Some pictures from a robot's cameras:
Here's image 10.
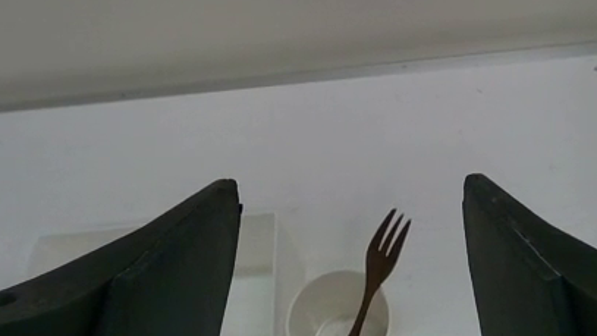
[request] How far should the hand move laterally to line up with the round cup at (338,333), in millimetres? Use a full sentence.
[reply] The left/right gap between the gripper fingers and the round cup at (338,333) measures 22 millimetres left.
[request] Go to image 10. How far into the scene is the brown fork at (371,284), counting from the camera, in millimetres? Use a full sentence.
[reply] From where the picture was taken, the brown fork at (371,284) is about 418 millimetres away.
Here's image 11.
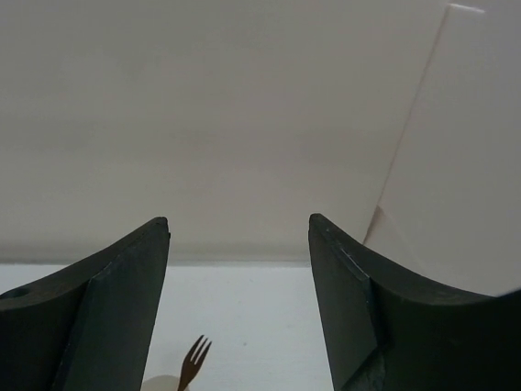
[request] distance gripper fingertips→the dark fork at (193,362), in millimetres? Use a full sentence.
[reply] The dark fork at (193,362) sits 361 millimetres from the gripper's fingertips.
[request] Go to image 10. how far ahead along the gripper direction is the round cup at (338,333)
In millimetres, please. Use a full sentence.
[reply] The approach-axis offset between the TCP and the round cup at (338,333) is 89 millimetres.
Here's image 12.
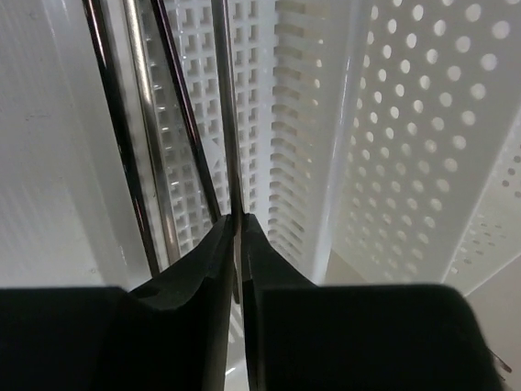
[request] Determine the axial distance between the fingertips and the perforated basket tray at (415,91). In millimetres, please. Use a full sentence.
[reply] The axial distance from the jaws to the perforated basket tray at (415,91) is 25 millimetres.
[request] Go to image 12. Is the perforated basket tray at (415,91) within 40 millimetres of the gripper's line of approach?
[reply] no
